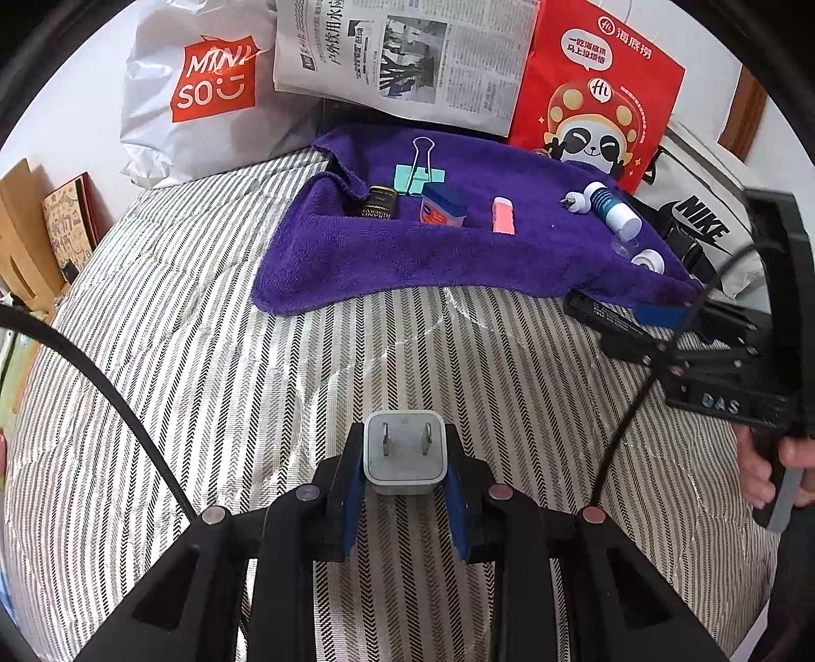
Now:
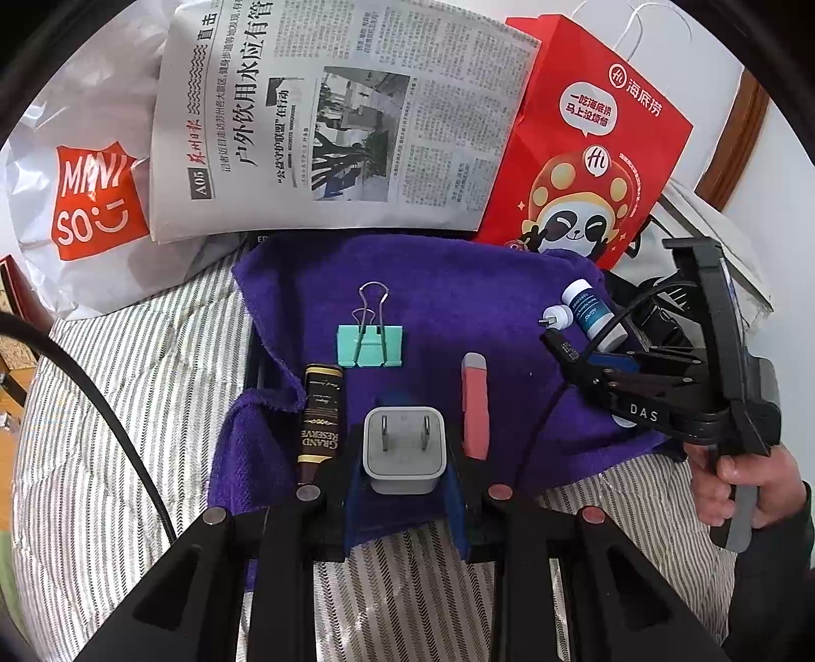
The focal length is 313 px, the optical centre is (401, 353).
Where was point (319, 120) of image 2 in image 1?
[384, 47]
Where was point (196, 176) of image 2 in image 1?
[306, 58]
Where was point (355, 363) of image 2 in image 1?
[407, 191]
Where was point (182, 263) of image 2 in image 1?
[270, 141]
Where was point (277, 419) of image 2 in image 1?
[345, 196]
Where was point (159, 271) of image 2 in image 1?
[252, 142]
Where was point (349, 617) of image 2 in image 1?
[378, 350]
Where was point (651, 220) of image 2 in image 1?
[662, 151]
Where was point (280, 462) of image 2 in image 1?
[343, 216]
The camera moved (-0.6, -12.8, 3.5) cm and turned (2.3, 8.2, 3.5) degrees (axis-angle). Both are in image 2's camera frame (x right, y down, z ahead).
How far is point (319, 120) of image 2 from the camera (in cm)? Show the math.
Same point in image 1: (384, 47)
Lens distortion: too large to triangulate
Depth by eye ≈ 16.3 cm
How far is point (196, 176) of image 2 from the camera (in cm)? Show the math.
Same point in image 1: (306, 58)
Lens distortion: too large to triangulate
Depth by eye ≈ 11.4 cm
